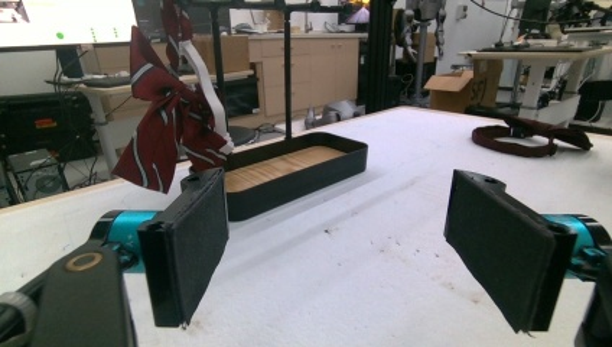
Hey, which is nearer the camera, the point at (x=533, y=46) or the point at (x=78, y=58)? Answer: the point at (x=78, y=58)
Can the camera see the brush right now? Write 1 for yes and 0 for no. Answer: 0
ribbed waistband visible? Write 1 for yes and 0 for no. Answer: 0
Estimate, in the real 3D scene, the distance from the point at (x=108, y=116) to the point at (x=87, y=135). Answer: 99 centimeters
